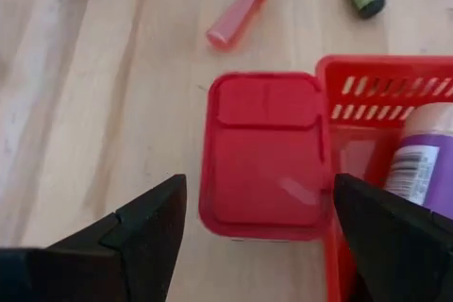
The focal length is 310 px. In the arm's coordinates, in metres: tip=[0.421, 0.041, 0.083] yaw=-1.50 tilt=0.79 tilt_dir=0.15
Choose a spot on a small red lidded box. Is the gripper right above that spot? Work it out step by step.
Small red lidded box: at (265, 155)
Spot straight below the gripper: (258, 186)
Offset right in the image ≈ 0.003 m
Offset up in the image ≈ 0.012 m
Image right, in the arm's axes = (cos(yaw), sin(yaw)) = (cos(-1.50), sin(-1.50)) = (0.071, -0.997)
Image up, in the arm's axes = (-sin(yaw), cos(yaw)) = (0.997, 0.071)
Move = offset right * image right + offset up * image up = 0.003 * (0.071, -0.997) + 0.012 * (0.997, 0.071) = (0.012, -0.002) m
New position = tip + move = (0.421, 0.041) + (0.012, -0.002) = (0.433, 0.039) m
Distance to move = sqrt(0.012^2 + (-0.002)^2) = 0.012 m
Lined up (within 0.02 m)? 0.012 < 0.02, so yes
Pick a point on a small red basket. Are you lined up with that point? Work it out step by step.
Small red basket: at (370, 86)
Spot straight below the gripper: (258, 186)
Offset right in the image ≈ 0.063 m
Offset up in the image ≈ 0.064 m
Image right, in the arm's axes = (cos(yaw), sin(yaw)) = (cos(-1.50), sin(-1.50)) = (0.071, -0.997)
Image up, in the arm's axes = (-sin(yaw), cos(yaw)) = (0.997, 0.071)
Move = offset right * image right + offset up * image up = 0.063 * (0.071, -0.997) + 0.064 * (0.997, 0.071) = (0.068, -0.058) m
New position = tip + move = (0.421, 0.041) + (0.068, -0.058) = (0.489, -0.017) m
Distance to move = sqrt(0.068^2 + (-0.058)^2) = 0.089 m
Lined up (within 0.02 m)? 0.089 >= 0.02, so no
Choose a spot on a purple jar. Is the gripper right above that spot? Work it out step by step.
Purple jar: at (445, 161)
Spot straight below the gripper: (258, 186)
Offset right in the image ≈ 0.089 m
Offset up in the image ≈ 0.019 m
Image right, in the arm's axes = (cos(yaw), sin(yaw)) = (cos(-1.50), sin(-1.50)) = (0.071, -0.997)
Image up, in the arm's axes = (-sin(yaw), cos(yaw)) = (0.997, 0.071)
Move = offset right * image right + offset up * image up = 0.089 * (0.071, -0.997) + 0.019 * (0.997, 0.071) = (0.025, -0.087) m
New position = tip + move = (0.421, 0.041) + (0.025, -0.087) = (0.446, -0.046) m
Distance to move = sqrt(0.025^2 + (-0.087)^2) = 0.091 m
Lined up (within 0.02 m)? 0.091 >= 0.02, so no
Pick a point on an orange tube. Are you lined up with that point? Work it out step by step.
Orange tube: at (237, 11)
Spot straight below the gripper: (258, 186)
Offset right in the image ≈ -0.010 m
Offset up in the image ≈ 0.145 m
Image right, in the arm's axes = (cos(yaw), sin(yaw)) = (cos(-1.50), sin(-1.50)) = (0.071, -0.997)
Image up, in the arm's axes = (-sin(yaw), cos(yaw)) = (0.997, 0.071)
Move = offset right * image right + offset up * image up = -0.010 * (0.071, -0.997) + 0.145 * (0.997, 0.071) = (0.144, 0.020) m
New position = tip + move = (0.421, 0.041) + (0.144, 0.020) = (0.565, 0.061) m
Distance to move = sqrt(0.144^2 + 0.020^2) = 0.145 m
Lined up (within 0.02 m)? 0.145 >= 0.02, so no
